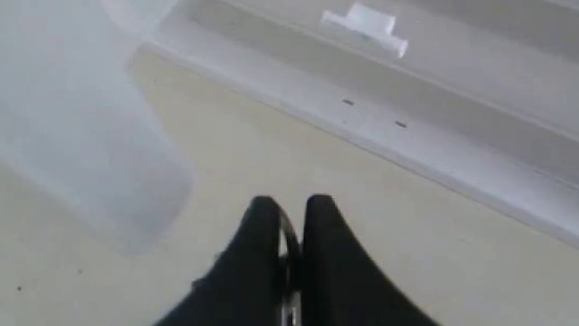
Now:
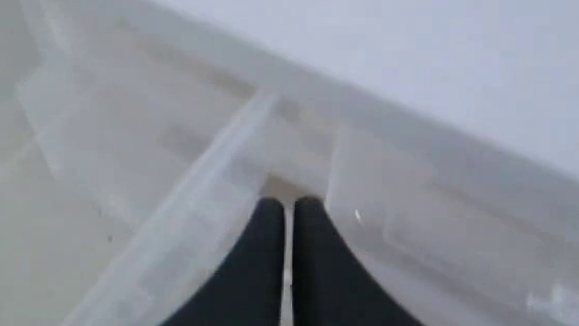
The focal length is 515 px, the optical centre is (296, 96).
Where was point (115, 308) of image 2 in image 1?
[128, 135]
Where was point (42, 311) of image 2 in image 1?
[41, 139]
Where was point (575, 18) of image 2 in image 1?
out of view
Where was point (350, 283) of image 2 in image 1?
on the gripper
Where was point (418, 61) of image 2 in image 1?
out of view
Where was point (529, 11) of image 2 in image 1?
out of view
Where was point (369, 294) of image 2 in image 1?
on the gripper
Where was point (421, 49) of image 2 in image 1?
out of view
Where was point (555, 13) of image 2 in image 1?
out of view
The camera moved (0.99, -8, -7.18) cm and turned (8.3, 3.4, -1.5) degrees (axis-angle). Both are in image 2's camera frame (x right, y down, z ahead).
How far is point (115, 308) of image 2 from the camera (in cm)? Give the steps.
Match in image 1: (128, 135)
Lens distortion: small
With the camera's turn undone = (128, 135) rotated by (-8.3, -3.4, 1.5) degrees = (87, 208)
Shift in y = 208 - 308 = -100 px
Pixels from centre = 208 - 96 = 112 px
Depth = (focal length × move down - pixels from centre × move ahead) / shift = (515 × (-8) - 112 × (-7.18)) / (-100) = (-4120 - (-804.16)) / (-100) = -3315.84 / (-100) = 33.2 cm
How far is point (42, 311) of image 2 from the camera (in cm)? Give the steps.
Match in image 1: (41, 139)
Lens distortion: small
With the camera's turn undone = (41, 139) rotated by (-8.3, -3.4, 1.5) degrees = (-7, 211)
Shift in y = 211 - 311 = -100 px
Pixels from centre = 211 - 96 = 115 px
Depth = (focal length × move down - pixels from centre × move ahead) / shift = (515 × (-8) - 115 × (-7.18)) / (-100) = (-4120 - (-825.7)) / (-100) = -3294.3 / (-100) = 32.9 cm
